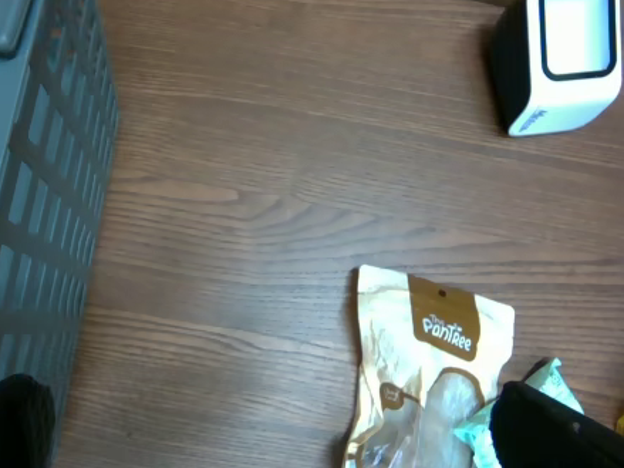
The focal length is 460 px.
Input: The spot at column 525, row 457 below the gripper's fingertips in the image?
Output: Yes.
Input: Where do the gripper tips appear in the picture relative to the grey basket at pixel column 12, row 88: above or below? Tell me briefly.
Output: The gripper tips appear below the grey basket at pixel column 12, row 88 in the picture.
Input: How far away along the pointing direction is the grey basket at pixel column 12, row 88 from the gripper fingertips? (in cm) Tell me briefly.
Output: 9.9 centimeters or so.
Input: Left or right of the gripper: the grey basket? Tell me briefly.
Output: Left, I think.
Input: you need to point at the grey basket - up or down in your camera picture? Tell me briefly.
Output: Move up in the image.
